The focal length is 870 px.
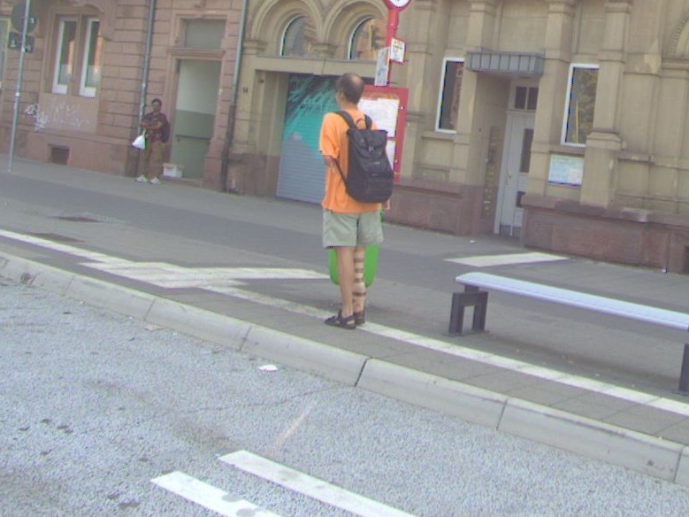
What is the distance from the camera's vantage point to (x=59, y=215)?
13.1 meters

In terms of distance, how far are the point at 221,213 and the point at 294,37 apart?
5552 millimetres

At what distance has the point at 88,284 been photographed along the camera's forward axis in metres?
7.20

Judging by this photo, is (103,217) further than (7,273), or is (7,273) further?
(103,217)

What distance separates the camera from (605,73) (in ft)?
41.9

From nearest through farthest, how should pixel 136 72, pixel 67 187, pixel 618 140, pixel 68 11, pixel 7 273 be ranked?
1. pixel 7 273
2. pixel 618 140
3. pixel 67 187
4. pixel 136 72
5. pixel 68 11

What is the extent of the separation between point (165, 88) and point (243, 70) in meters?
2.49

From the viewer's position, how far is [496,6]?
1451 cm

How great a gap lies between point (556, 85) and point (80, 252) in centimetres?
792

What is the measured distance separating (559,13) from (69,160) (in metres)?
13.1

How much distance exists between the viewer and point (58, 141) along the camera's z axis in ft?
73.1

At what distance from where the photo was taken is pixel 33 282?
7.62m

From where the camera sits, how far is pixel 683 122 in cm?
1254

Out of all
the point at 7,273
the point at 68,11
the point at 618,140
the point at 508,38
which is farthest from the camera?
the point at 68,11

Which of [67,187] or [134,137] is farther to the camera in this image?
[134,137]

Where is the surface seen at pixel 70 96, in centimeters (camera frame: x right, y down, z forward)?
(-647, -380, 2217)

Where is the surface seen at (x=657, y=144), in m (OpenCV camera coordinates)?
(4.78, -1.65, 12.72)

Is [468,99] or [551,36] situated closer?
[551,36]

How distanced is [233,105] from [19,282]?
1149 centimetres

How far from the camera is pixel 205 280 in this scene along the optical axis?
788 centimetres

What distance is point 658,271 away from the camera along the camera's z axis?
12605 millimetres

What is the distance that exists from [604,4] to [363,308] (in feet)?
29.1

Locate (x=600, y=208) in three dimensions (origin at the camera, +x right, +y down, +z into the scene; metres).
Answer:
(3.89, -0.72, 12.89)
